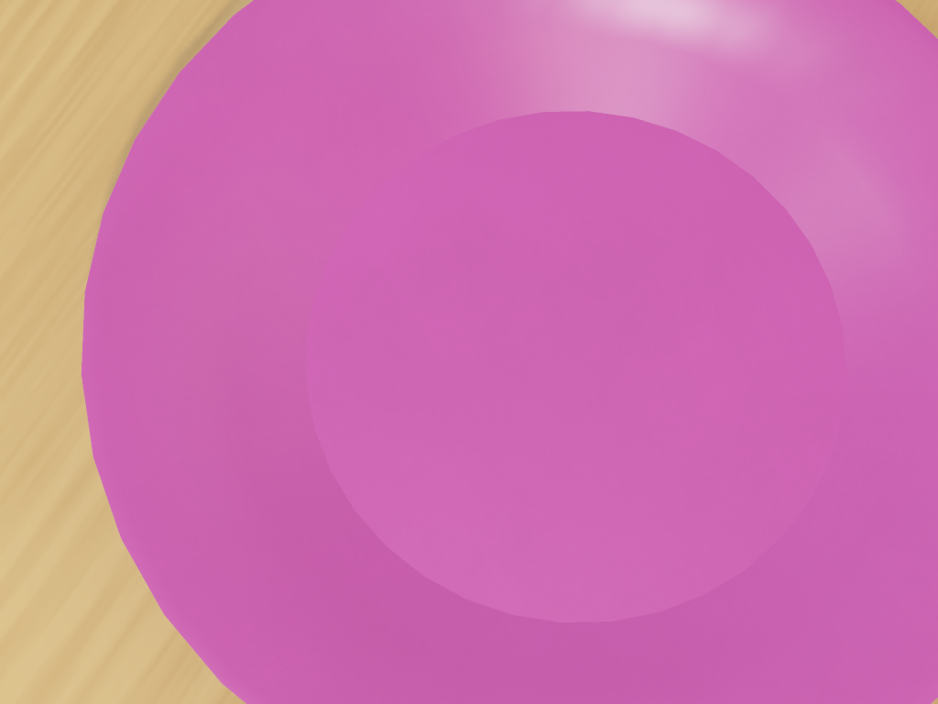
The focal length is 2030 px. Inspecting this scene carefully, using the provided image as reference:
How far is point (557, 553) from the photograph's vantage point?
37.0 cm

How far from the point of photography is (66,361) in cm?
38.6

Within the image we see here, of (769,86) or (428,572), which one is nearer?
(428,572)

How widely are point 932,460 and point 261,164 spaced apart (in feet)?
0.45

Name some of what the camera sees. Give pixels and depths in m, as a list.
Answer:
- plate (533, 352): 0.383 m

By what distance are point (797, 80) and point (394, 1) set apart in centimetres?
8.0

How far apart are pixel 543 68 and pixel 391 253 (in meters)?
0.05

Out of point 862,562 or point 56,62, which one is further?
point 56,62

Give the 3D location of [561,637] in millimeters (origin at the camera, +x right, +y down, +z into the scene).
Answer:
(17, 51, 364)

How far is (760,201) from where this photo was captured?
39.3 cm

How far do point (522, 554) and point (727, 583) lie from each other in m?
0.04

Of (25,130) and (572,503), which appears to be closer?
(572,503)

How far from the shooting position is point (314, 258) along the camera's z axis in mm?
388

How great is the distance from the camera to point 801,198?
0.39 metres

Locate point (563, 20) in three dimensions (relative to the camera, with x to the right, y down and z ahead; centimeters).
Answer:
(1.9, -6.5, 39.8)

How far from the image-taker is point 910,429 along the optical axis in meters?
0.37

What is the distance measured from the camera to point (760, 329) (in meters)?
0.39

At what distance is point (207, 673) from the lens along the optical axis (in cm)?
36.7
